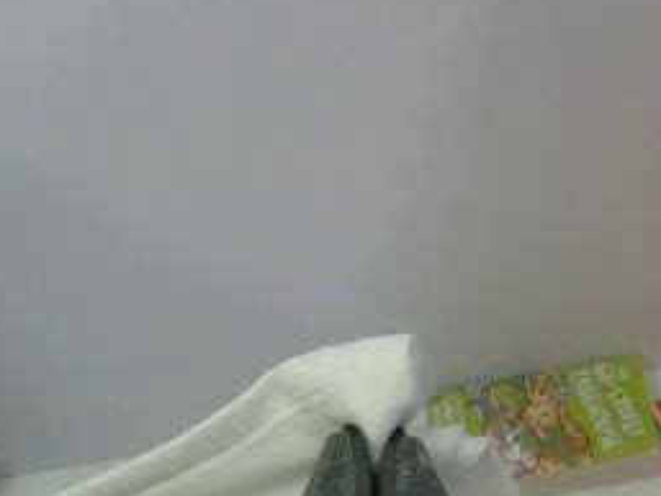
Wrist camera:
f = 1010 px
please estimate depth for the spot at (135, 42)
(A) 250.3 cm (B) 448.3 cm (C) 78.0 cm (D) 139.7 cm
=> C
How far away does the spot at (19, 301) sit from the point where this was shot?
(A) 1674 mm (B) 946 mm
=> B
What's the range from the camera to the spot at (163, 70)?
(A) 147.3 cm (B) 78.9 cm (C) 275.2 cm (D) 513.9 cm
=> B
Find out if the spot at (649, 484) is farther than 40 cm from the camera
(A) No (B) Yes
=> B
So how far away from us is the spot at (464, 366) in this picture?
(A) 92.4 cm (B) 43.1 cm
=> A
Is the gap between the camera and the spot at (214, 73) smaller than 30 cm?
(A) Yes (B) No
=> B
